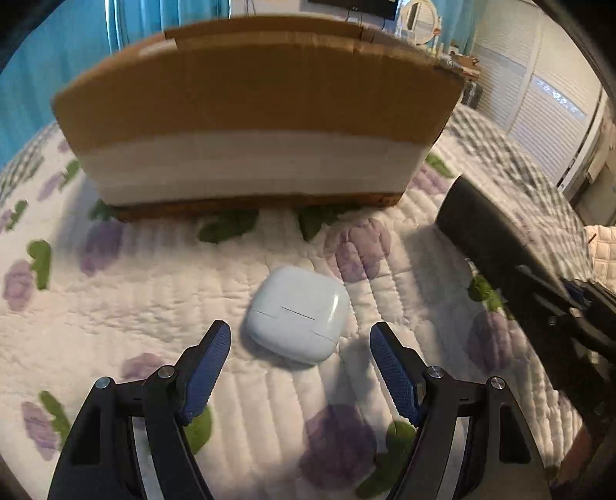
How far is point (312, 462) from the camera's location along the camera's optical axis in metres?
0.081

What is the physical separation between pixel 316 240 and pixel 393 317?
6.1 centimetres

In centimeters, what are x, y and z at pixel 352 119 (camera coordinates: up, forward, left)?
(6.5, 9.1, -2.3)

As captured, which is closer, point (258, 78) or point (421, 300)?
point (258, 78)

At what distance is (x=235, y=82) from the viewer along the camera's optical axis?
70mm

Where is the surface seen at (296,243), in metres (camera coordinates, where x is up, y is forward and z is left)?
(0.011, 0.133, 0.002)

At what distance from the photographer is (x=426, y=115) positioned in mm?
89

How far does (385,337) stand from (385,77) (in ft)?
0.364

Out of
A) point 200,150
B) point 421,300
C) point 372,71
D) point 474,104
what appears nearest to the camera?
point 372,71

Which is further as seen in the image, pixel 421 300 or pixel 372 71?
pixel 421 300

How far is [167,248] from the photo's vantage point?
4.82 inches

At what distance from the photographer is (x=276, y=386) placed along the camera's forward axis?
0.100 m

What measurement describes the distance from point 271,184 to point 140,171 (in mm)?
74

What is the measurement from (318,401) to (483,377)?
0.329ft

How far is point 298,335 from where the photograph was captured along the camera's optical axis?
9.9 cm

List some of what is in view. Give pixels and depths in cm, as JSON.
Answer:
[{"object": "white earbud case", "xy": [297, 320], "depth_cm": 10.2}]

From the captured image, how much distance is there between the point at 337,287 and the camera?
111 mm

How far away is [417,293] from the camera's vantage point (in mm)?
119
